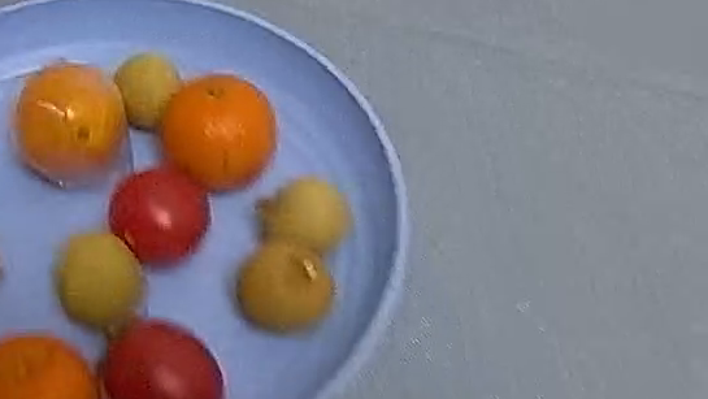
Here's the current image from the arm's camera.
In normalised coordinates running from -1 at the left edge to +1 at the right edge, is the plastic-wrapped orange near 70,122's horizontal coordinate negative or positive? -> negative
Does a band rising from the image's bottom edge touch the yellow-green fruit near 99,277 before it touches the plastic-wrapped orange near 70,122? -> yes
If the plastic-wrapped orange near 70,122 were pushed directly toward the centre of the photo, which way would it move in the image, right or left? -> right
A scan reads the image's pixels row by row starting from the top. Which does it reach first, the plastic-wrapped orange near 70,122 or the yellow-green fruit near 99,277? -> the plastic-wrapped orange
